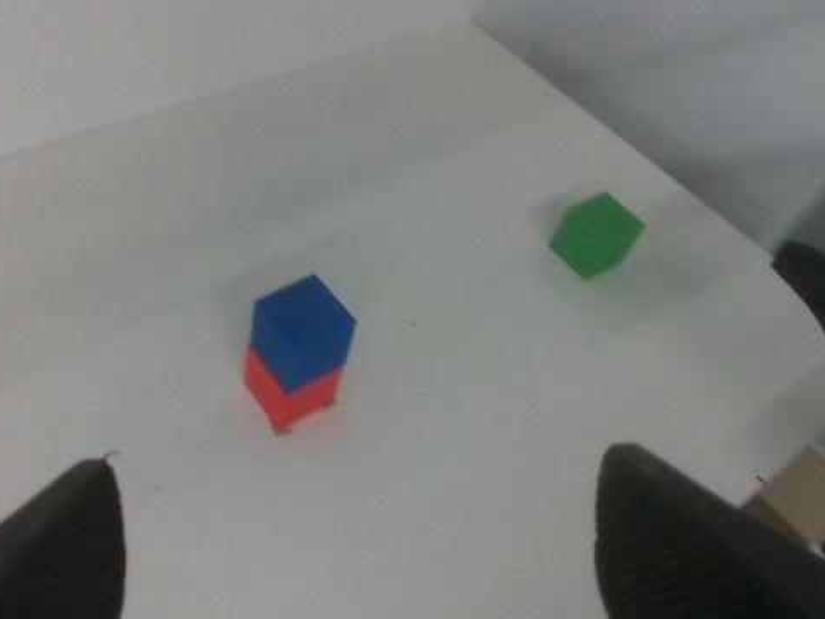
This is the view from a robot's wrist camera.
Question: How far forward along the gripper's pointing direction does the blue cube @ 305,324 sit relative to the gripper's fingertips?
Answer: about 36.6cm

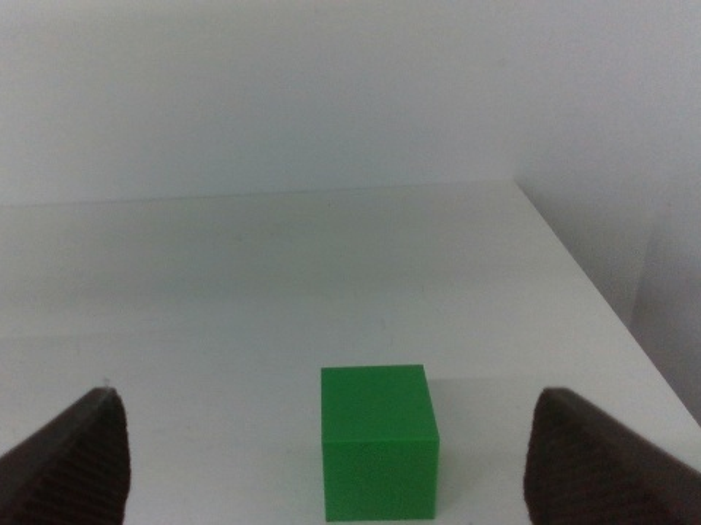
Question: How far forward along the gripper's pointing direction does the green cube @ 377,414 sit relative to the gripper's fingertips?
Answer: about 15.6cm

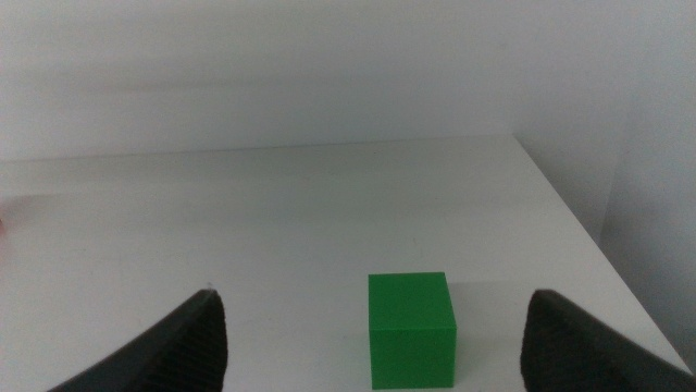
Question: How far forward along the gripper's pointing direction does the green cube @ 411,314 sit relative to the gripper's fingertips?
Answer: about 15.3cm

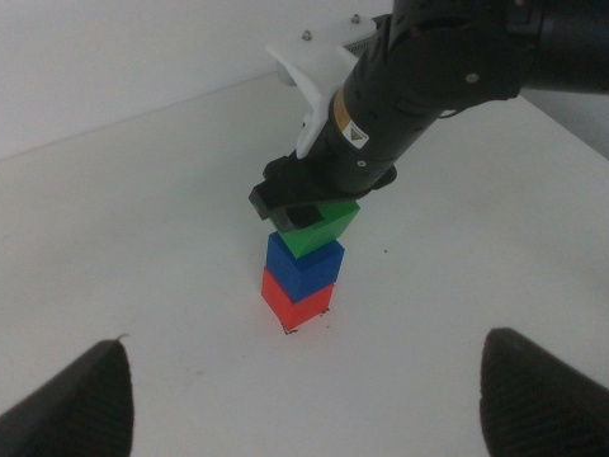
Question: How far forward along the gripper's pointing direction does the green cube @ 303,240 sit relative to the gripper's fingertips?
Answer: about 33.2cm

